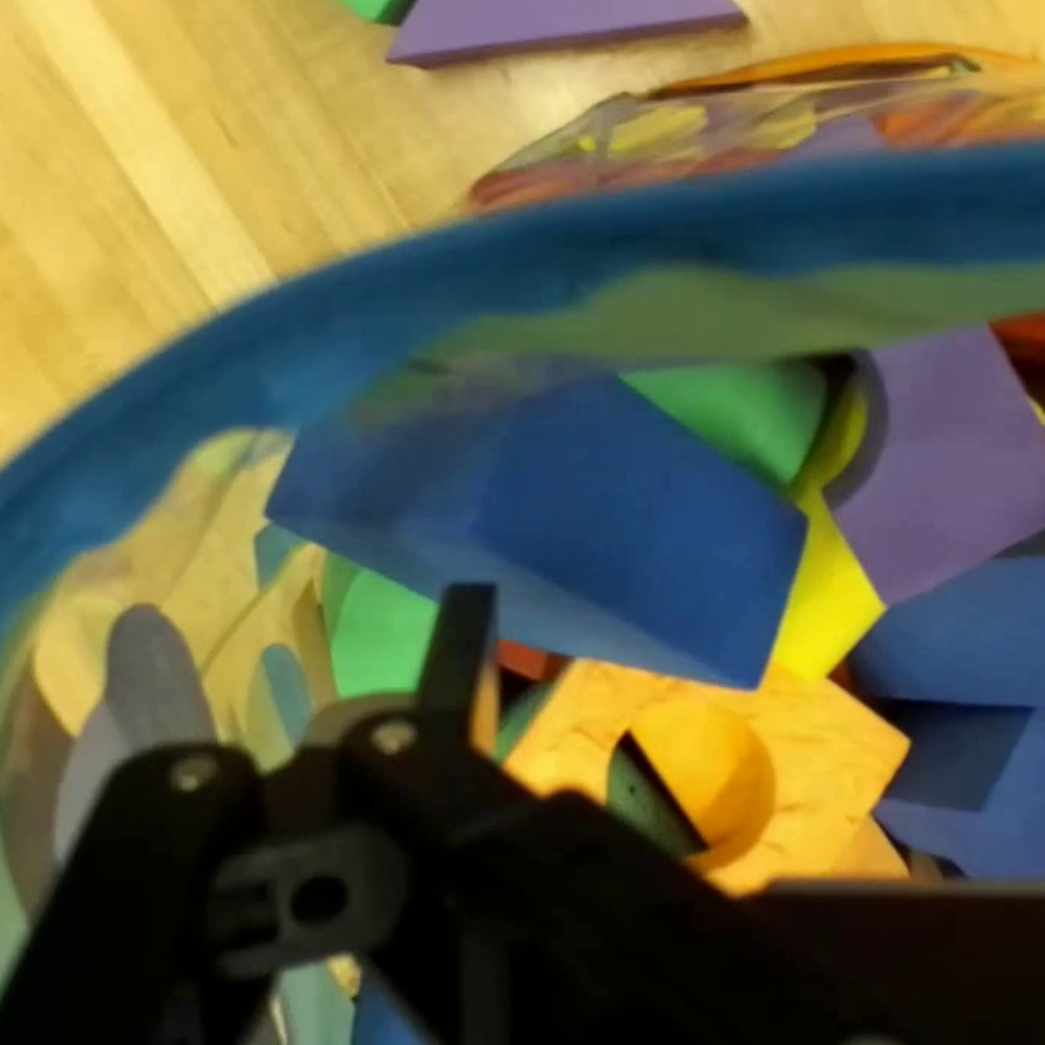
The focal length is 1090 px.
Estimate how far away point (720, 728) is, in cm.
25.2
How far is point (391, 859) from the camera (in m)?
0.11
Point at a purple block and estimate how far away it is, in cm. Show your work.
Pixel: (953, 488)
Edges: (832, 505), (1029, 401)
Size in the image = sqrt((1029 - 832)**2 + (505 - 401)**2) = 223 px
Physical size ~ 3.6 cm
Depth = focal length * physical size / size in the image = 1090 * 3.6 / 223 = 17.6 cm
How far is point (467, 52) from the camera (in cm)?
32.4
